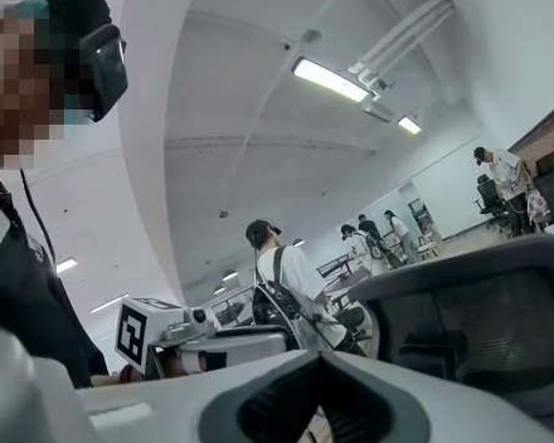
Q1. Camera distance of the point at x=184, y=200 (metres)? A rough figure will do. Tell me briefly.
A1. Looking through the camera, the point at x=184, y=200 is about 3.85 m away.

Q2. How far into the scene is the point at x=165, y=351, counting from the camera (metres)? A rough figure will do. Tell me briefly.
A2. The distance from the camera to the point at x=165, y=351 is 0.17 m.

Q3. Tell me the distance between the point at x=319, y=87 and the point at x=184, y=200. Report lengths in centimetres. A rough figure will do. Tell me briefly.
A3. Between the point at x=319, y=87 and the point at x=184, y=200, the distance is 319 cm.

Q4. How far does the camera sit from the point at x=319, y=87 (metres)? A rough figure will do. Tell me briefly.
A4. The depth of the point at x=319, y=87 is 2.78 m.

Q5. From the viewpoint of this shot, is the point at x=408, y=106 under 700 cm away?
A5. Yes

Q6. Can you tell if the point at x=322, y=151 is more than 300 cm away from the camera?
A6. Yes

